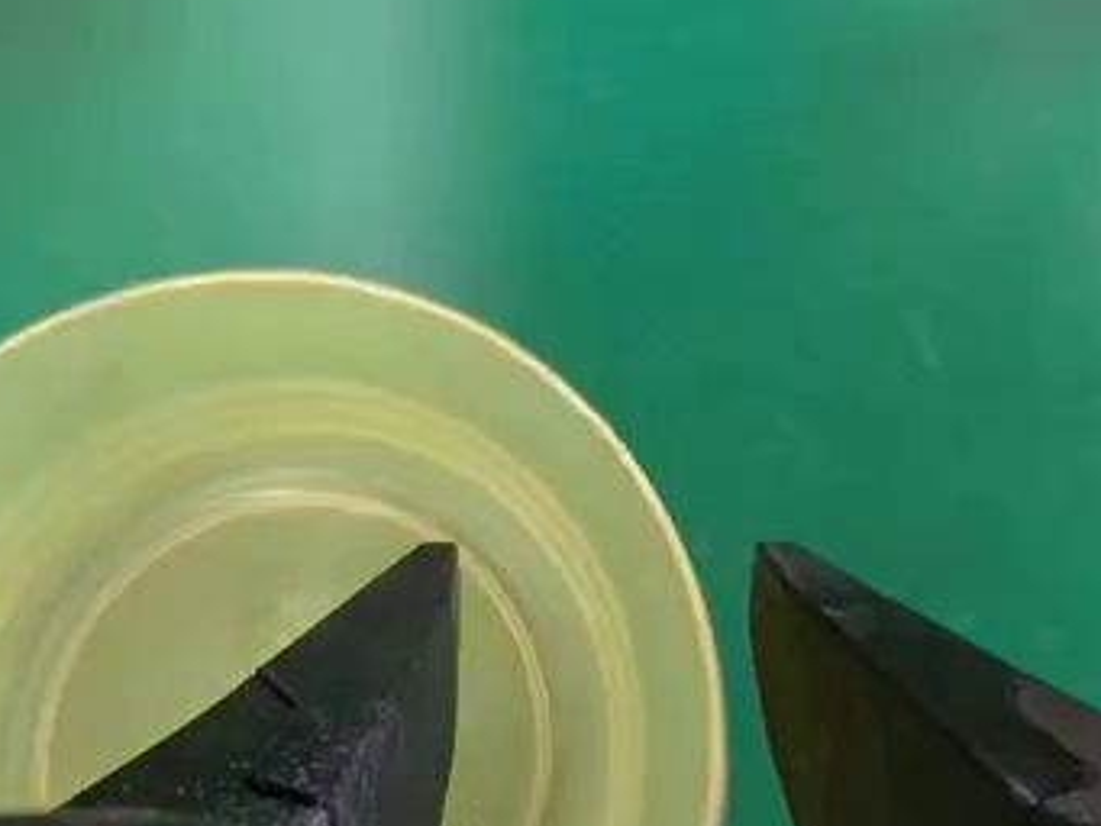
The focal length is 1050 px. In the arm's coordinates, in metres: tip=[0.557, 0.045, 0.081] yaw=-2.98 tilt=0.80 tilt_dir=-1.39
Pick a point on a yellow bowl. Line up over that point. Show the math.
Yellow bowl: at (201, 604)
Spot straight below the gripper: (591, 724)
Offset right in the picture ≈ -0.060 m
Offset up in the picture ≈ 0.014 m
Picture right, in the arm's axes = (cos(yaw), sin(yaw)) = (cos(-2.98), sin(-2.98)) = (-0.987, -0.161)
Picture up, in the arm's axes = (-sin(yaw), cos(yaw)) = (0.161, -0.987)
Move = offset right × picture right + offset up × picture up = -0.060 × (-0.987, -0.161) + 0.014 × (0.161, -0.987) = (0.061, -0.004) m
Goal = tip + move = (0.557, 0.045) + (0.061, -0.004) = (0.618, 0.041) m
Length of the move = √(0.061² + (-0.004)²) = 0.061 m
Lined up to begin with (within 0.02 m)? 0.061 ≥ 0.02, so no
